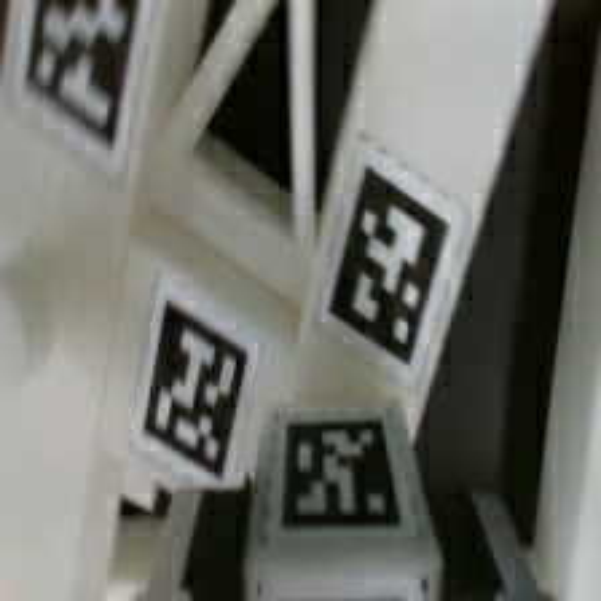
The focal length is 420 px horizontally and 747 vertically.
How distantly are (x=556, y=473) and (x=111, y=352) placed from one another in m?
0.186

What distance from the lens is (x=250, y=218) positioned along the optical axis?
9.9 cm

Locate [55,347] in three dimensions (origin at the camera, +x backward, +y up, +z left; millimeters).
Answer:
(-90, -6, 53)

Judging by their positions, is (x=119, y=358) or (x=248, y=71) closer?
(x=119, y=358)

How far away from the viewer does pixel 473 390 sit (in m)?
0.199

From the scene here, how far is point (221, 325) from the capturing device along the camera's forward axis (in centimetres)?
9.5

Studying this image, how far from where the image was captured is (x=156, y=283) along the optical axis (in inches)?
3.69

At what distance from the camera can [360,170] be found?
8.8 centimetres

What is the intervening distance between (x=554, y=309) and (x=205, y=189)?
16.6 cm

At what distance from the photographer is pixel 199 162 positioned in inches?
3.88

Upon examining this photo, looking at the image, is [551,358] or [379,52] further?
[551,358]

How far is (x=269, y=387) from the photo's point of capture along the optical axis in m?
0.097

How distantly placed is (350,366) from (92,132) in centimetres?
6.2

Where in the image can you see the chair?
[390, 256]

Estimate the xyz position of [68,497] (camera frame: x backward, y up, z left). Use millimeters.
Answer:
(-102, -27, 57)

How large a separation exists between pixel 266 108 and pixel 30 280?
4.43 inches

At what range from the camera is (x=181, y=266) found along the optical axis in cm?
9.4
